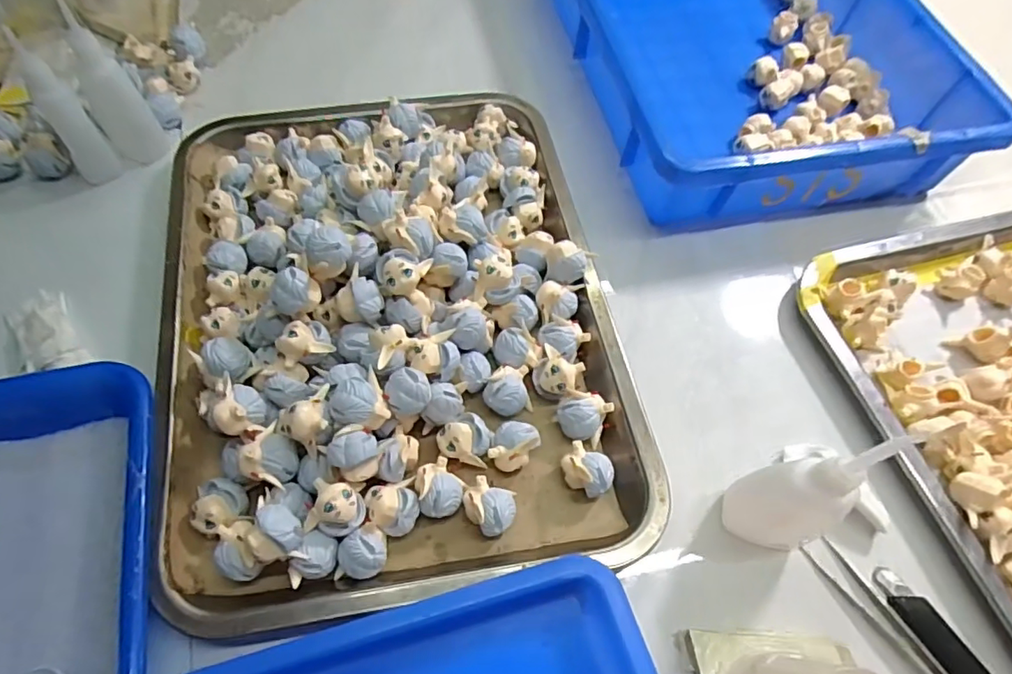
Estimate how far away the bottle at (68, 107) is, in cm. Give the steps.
Opposite edges: (4, 26), (109, 181)
True size ≈ 12.3 cm
Size in pixels = √((109 − 4)² + (181 − 26)²) = 187 px
Focal length ≈ 560 px
Distance from the camera = focal length × true size ÷ size in pixels = 560 × 12.3 ÷ 187 = 36.8 cm
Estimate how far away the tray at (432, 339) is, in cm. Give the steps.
Opposite edges: (412, 99), (408, 602)
True size ≈ 29.9 cm
Size in pixels = √((412 − 408)² + (602 − 99)²) = 503 px
Distance from the camera = focal length × true size ÷ size in pixels = 560 × 29.9 ÷ 503 = 33.3 cm
